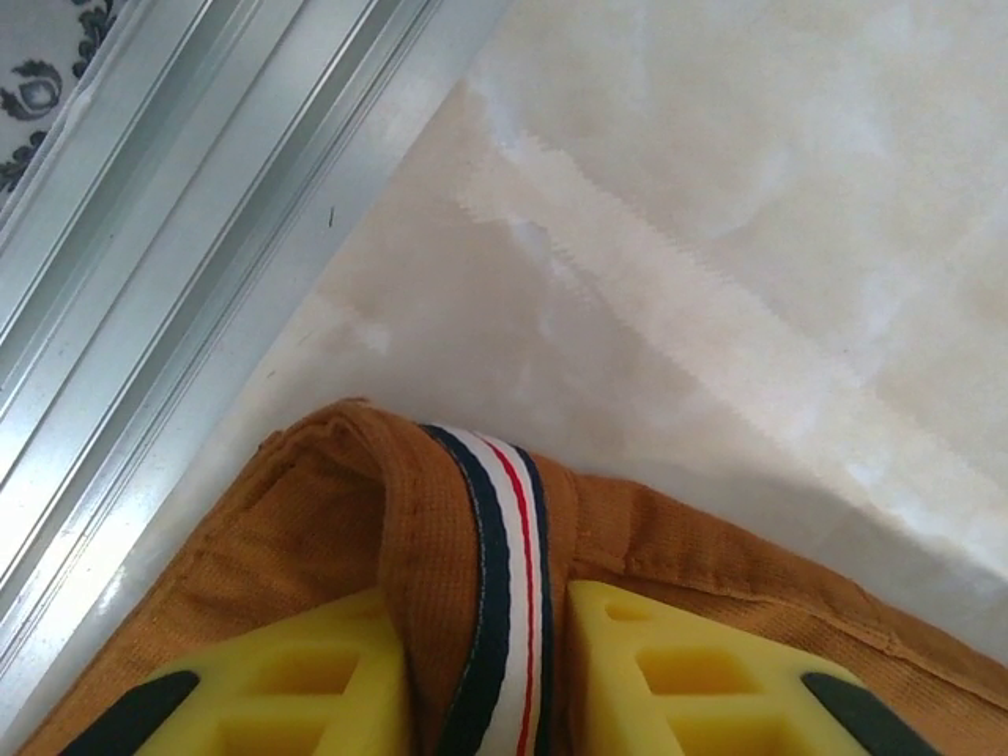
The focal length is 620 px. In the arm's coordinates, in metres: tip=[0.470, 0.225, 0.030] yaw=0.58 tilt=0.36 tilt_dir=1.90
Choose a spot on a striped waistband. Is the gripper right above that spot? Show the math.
Striped waistband: pixel (495, 520)
Spot straight below the gripper: (498, 609)
Error right in the image ≈ -0.002 m
Error up in the image ≈ 0.019 m
Image right, in the arm's axes = (cos(yaw), sin(yaw)) = (cos(0.58), sin(0.58)) = (0.836, 0.548)
Image up, in the arm's axes = (-sin(yaw), cos(yaw)) = (-0.548, 0.836)
Move = error right * image right + error up * image up = -0.002 * (0.836, 0.548) + 0.019 * (-0.548, 0.836) = (-0.012, 0.015) m
Goal = tip + move = (0.470, 0.225) + (-0.012, 0.015) = (0.458, 0.240) m
Distance to move = sqrt((-0.012)^2 + 0.015^2) = 0.019 m
Lined up (within 0.02 m)? 0.019 < 0.02, so yes
